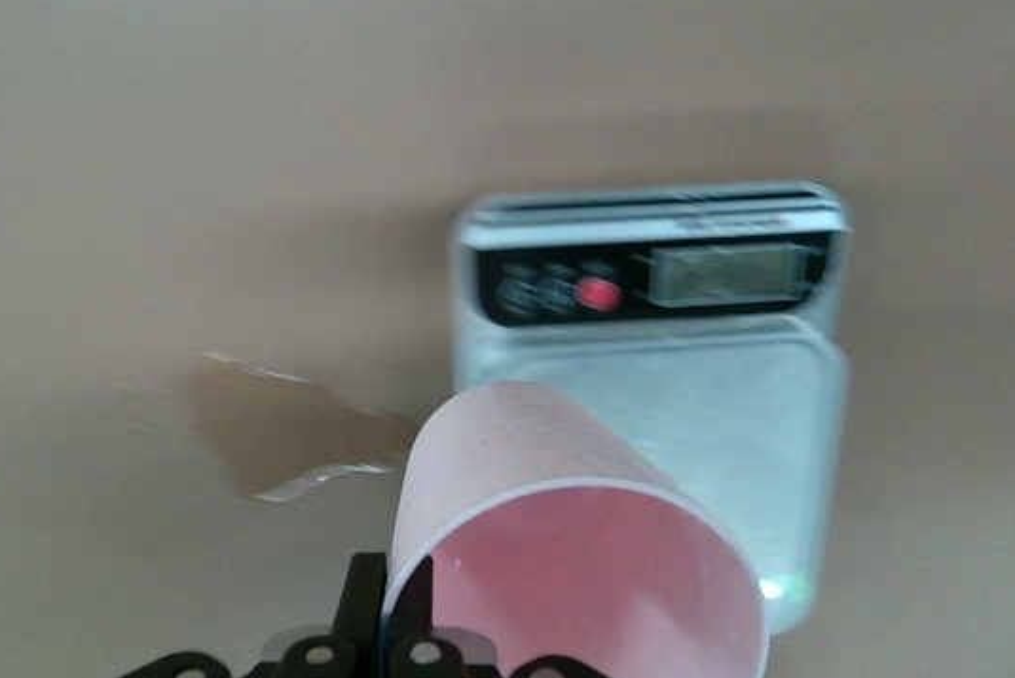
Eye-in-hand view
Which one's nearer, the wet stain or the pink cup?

Looks like the pink cup.

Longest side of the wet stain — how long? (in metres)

It's about 0.090m long.

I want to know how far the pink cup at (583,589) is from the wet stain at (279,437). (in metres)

Straight line: 0.160m.

